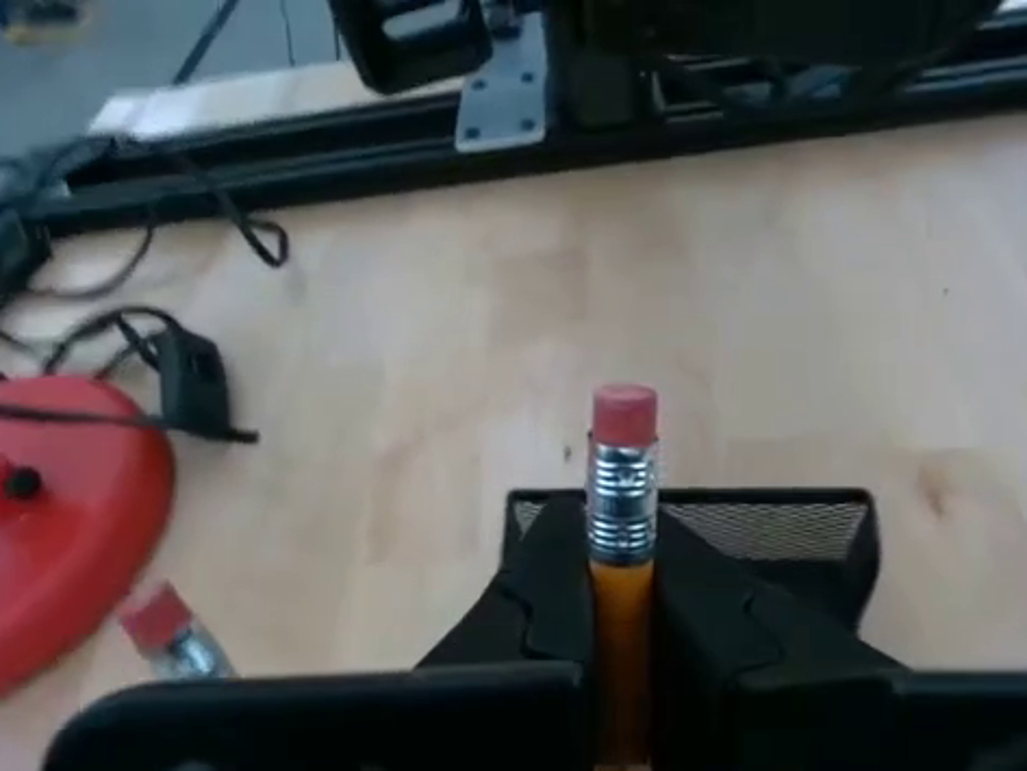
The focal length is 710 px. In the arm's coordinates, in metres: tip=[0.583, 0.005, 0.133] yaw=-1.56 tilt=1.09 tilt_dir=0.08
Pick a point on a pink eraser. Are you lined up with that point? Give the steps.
Pink eraser: at (624, 413)
Spot straight below the gripper: (634, 757)
Error right in the picture ≈ 0.005 m
Error up in the picture ≈ -0.006 m (as if seen from straight overhead; perspective puts the point's pixel above the landing spot)
Picture right, in the arm's axes = (cos(yaw), sin(yaw)) = (cos(-1.56), sin(-1.56)) = (0.011, -1.000)
Picture up, in the arm's axes = (-sin(yaw), cos(yaw)) = (1.000, 0.011)
Move = error right × picture right + error up × picture up = 0.005 × (0.011, -1.000) + (-0.006) × (1.000, 0.011) = (-0.006, -0.005) m
Goal = tip + move = (0.583, 0.005) + (-0.006, -0.005) = (0.577, 0.000) m
Distance to move = √((-0.006)² + (-0.005)²) = 0.008 m
Lined up (within 0.02 m)? 0.008 < 0.02, so yes
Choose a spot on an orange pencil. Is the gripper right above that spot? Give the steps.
Orange pencil: at (622, 533)
Spot straight below the gripper: (634, 757)
Error right in the picture ≈ 0.003 m
Error up in the picture ≈ -0.017 m (as if seen from straight overhead; perspective puts the point's pixel above the landing spot)
Picture right, in the arm's axes = (cos(yaw), sin(yaw)) = (cos(-1.56), sin(-1.56)) = (0.011, -1.000)
Picture up, in the arm's axes = (-sin(yaw), cos(yaw)) = (1.000, 0.011)
Move = error right × picture right + error up × picture up = 0.003 × (0.011, -1.000) + (-0.017) × (1.000, 0.011) = (-0.017, -0.003) m
Goal = tip + move = (0.583, 0.005) + (-0.017, -0.003) = (0.566, 0.002) m
Distance to move = √((-0.017)² + (-0.003)²) = 0.017 m
Lined up (within 0.02 m)? 0.017 < 0.02, so yes
